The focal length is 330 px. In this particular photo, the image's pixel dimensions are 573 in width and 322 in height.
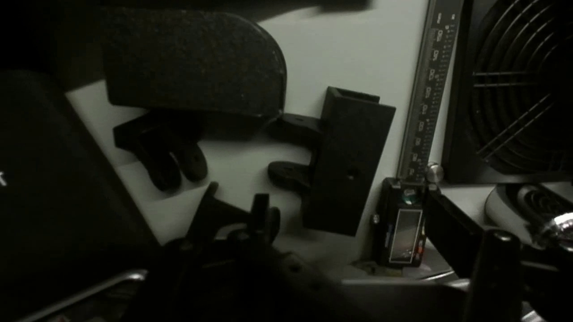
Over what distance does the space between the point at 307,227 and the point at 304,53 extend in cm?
10.1

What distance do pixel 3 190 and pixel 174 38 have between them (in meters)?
0.138

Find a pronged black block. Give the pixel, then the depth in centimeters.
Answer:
(351, 166), 18.0 centimeters

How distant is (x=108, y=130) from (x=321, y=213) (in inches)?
5.54

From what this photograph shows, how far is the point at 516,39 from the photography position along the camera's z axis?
0.175 meters

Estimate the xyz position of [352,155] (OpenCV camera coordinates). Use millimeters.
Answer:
(35, -4, 178)

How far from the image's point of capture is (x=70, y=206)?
0.638 feet

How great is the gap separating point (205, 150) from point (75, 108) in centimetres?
8.1

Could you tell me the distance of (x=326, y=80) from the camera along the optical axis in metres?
0.192

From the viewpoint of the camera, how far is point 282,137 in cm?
20.4

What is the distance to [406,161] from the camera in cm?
20.4

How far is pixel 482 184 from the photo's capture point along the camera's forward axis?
214mm

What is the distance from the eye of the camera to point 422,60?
0.184 meters

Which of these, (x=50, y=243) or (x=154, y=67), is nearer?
(x=154, y=67)

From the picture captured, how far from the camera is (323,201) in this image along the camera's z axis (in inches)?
7.46

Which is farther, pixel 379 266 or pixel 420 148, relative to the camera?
pixel 379 266

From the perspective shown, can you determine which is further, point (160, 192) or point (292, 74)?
point (160, 192)

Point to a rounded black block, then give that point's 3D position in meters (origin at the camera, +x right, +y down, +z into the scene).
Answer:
[192,67], at (-0.042, -0.043, 0.146)

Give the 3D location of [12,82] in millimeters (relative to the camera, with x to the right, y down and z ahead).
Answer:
(-139, -41, 166)
